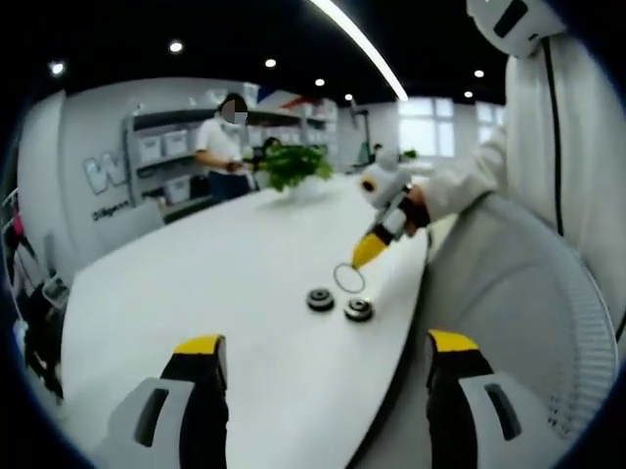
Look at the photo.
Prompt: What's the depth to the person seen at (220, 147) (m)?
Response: ~1.375 meters.

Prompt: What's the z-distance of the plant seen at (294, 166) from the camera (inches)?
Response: ~35.0 inches.

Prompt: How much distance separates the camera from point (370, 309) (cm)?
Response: ~28.0 centimeters.

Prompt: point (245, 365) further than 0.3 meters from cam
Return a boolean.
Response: False

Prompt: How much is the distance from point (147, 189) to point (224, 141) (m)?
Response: ~1.435 meters.

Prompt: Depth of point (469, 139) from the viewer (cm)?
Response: ~353.2 centimeters.

